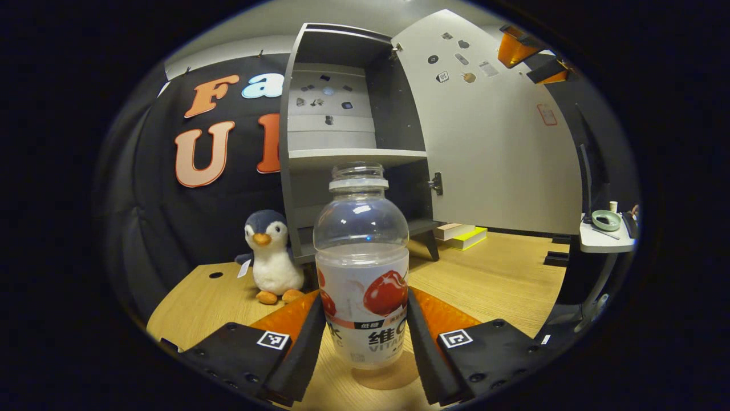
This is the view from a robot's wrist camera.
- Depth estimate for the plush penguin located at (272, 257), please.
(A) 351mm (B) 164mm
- A
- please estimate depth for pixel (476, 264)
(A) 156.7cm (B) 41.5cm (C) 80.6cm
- B
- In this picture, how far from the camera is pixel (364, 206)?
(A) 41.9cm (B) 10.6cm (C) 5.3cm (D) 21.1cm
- B
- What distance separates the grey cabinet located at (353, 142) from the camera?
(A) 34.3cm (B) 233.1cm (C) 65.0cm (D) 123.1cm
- C
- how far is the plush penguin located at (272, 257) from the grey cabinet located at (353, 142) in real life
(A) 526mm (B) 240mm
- A
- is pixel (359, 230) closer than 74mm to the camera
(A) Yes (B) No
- B
